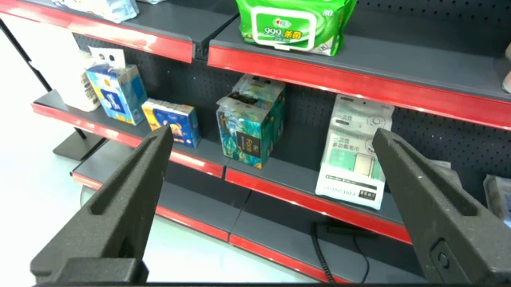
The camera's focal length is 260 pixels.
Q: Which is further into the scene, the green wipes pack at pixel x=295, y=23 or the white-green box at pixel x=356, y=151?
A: The white-green box is more distant.
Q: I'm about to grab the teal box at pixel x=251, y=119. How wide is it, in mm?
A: Around 144 millimeters, I'd say.
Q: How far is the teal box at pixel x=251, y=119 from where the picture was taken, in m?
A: I'd estimate 0.646 meters.
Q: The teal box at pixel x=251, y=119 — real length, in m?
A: Looks like 0.204 meters.
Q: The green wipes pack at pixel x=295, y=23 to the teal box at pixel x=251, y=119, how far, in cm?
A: Best guess: 26.6 centimeters.
